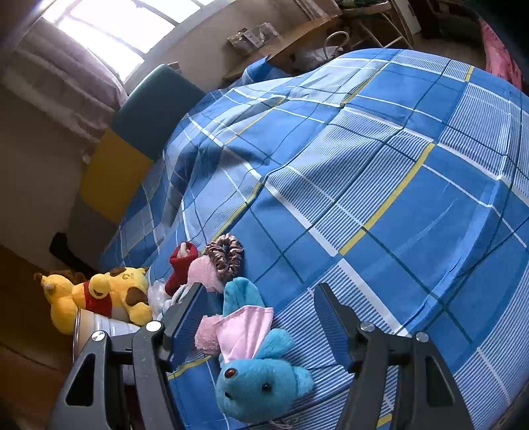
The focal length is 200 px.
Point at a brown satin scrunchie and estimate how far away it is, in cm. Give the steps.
Position in the image: (224, 251)
Edges: (214, 264), (243, 248)
Apparent span = sqrt((243 - 214)^2 + (264 - 248)^2) = 33 px
True span ≈ 4.2 cm
Depth = focal length * true span / apparent span = 200 * 4.2 / 33 = 25.5 cm
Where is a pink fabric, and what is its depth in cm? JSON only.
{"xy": [241, 332], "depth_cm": 17.0}
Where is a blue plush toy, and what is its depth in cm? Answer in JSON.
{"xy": [258, 388], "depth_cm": 11.7}
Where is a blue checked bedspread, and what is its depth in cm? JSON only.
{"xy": [375, 173], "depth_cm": 18.2}
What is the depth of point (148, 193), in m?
0.696
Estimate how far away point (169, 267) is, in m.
0.376
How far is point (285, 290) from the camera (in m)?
0.202
